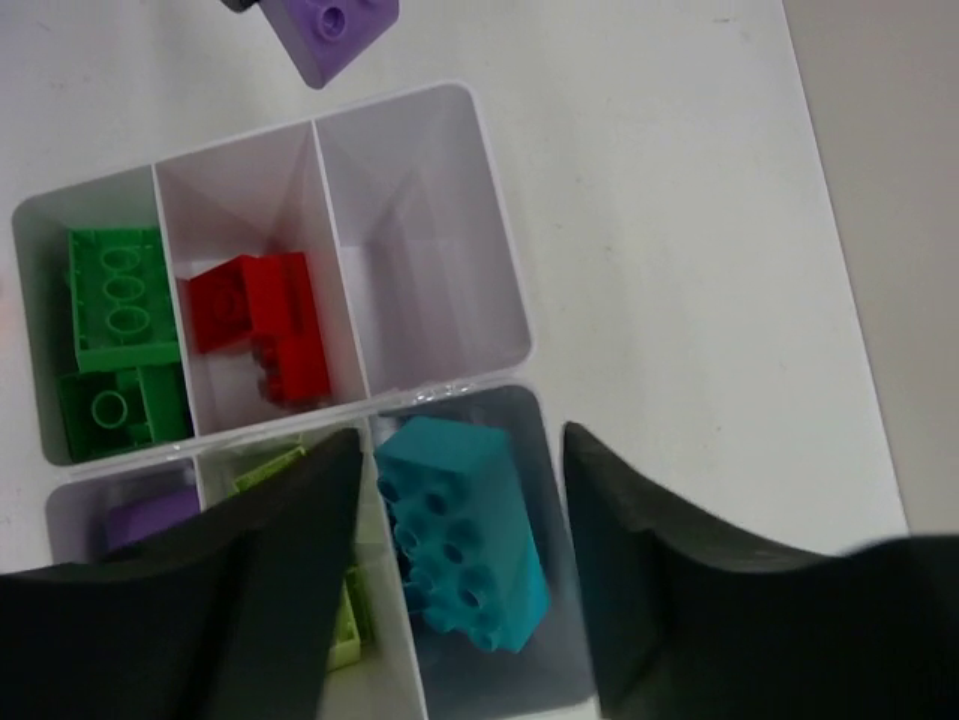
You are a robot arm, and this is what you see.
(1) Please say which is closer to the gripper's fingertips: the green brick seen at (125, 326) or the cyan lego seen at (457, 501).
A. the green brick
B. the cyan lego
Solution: B
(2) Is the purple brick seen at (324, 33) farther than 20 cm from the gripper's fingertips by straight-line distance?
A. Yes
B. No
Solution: B
